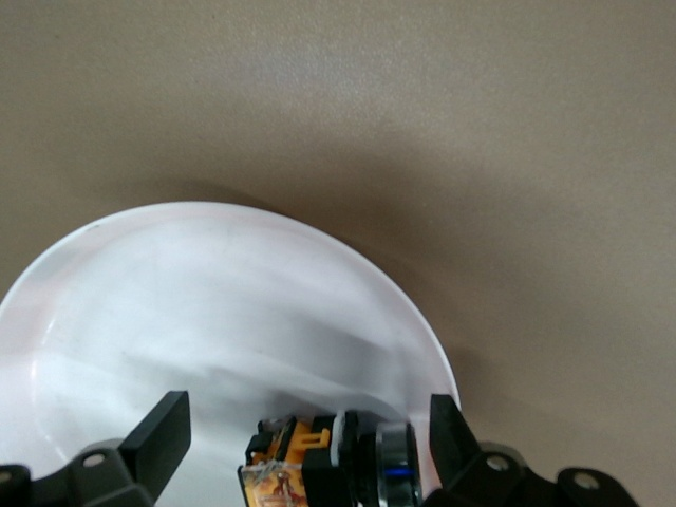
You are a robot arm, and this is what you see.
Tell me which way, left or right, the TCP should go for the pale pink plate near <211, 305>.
left
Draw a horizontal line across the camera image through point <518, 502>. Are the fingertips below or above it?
above
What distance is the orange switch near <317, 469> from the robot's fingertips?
1.1 in
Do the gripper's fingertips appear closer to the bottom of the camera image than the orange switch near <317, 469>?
no
